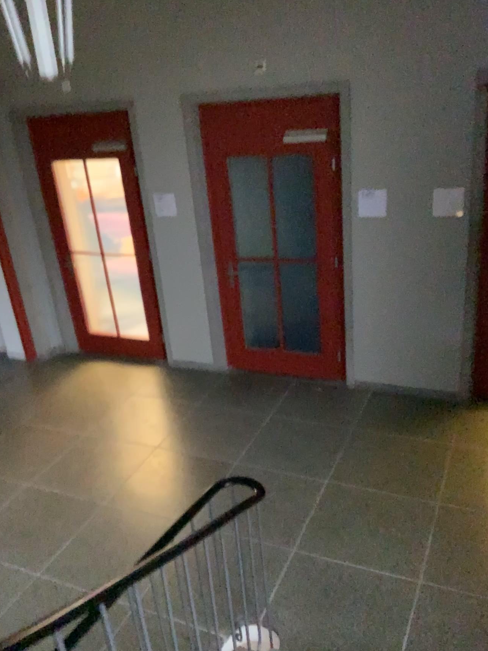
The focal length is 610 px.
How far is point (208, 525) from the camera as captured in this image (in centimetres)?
218

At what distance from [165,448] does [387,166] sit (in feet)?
8.85

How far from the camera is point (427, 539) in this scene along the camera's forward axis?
11.7 feet

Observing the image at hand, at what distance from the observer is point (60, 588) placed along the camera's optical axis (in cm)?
347

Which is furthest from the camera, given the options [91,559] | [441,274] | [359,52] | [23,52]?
[441,274]

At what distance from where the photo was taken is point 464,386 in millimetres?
4861

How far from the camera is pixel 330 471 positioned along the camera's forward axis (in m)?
4.23

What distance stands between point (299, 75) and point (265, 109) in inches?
15.5

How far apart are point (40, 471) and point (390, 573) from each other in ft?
8.61

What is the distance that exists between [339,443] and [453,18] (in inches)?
118

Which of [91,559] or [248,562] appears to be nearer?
[248,562]

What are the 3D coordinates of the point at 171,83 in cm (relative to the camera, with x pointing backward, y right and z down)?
(-494, -59, -195)

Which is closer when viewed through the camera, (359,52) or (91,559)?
(91,559)

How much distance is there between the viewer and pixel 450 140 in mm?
4248

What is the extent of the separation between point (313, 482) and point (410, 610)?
114 centimetres

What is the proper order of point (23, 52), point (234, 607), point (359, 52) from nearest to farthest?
point (23, 52)
point (234, 607)
point (359, 52)

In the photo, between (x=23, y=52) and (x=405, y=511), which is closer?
(x=23, y=52)

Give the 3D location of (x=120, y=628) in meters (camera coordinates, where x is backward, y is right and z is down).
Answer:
(-2.78, -0.57, 1.39)

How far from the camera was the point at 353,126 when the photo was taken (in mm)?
4458

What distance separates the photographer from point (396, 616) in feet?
10.2

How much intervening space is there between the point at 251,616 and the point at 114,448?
2127 mm

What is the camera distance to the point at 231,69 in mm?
4668

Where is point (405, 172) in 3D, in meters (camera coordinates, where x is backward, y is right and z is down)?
(-4.45, 1.17, -1.11)
